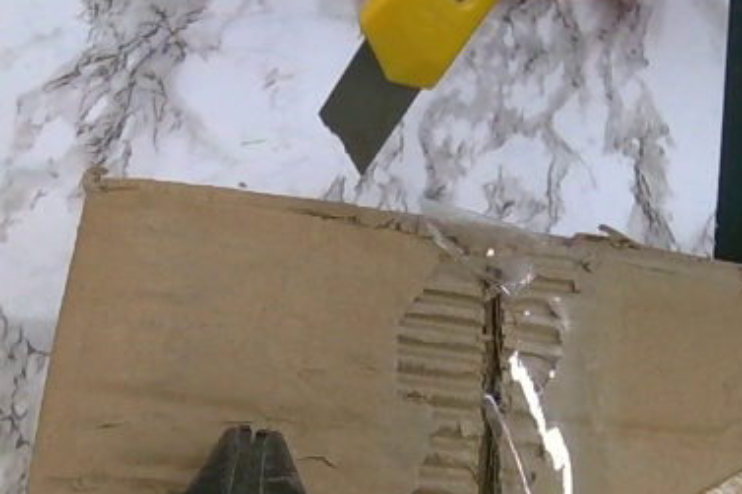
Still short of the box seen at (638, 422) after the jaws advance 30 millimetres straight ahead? nope
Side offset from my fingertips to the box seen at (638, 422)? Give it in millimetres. Something like 84 millimetres right.
